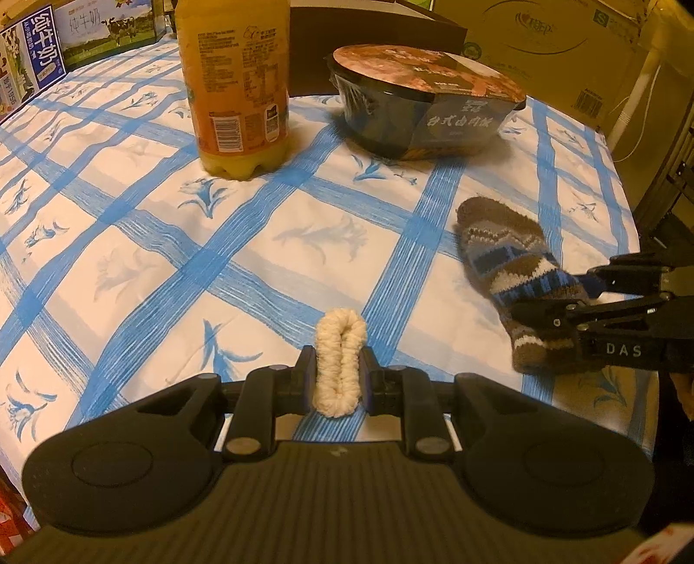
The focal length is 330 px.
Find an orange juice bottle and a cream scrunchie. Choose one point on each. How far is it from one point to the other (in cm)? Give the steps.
Orange juice bottle: at (234, 44), depth ≈ 16.6 cm
Cream scrunchie: at (341, 332), depth ≈ 16.0 cm
Gap in the image plane ≈ 19.4 cm
Depth gap = 16.6 - 16.0 = 0.6 cm
Distance = √(gap in the image plane² + depth gap²) = √(19.4² + 0.6²) = 19.4 cm
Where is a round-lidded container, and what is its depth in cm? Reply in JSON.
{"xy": [410, 102], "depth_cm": 22.1}
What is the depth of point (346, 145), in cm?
29.7
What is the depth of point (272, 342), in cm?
17.9
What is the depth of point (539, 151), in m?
0.353
